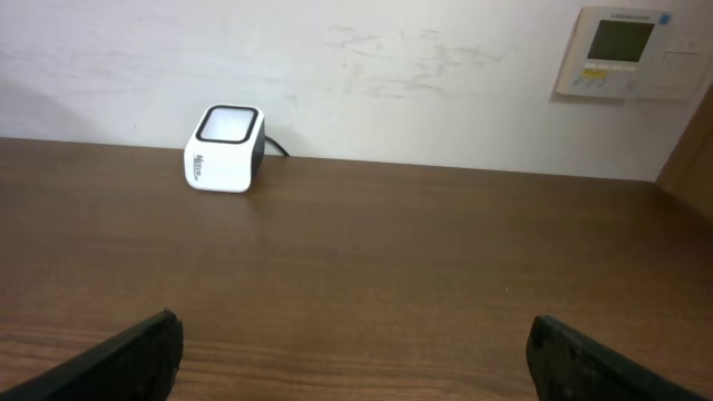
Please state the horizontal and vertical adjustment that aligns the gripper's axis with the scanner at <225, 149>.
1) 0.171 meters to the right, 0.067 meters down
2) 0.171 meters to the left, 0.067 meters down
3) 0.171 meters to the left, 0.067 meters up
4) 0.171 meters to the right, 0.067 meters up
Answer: 2)
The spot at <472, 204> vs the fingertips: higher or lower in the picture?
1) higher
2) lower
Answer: 1)
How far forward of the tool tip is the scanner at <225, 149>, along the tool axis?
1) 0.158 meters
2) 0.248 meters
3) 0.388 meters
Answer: 3)
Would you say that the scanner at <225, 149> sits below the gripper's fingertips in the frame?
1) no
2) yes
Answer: 1)
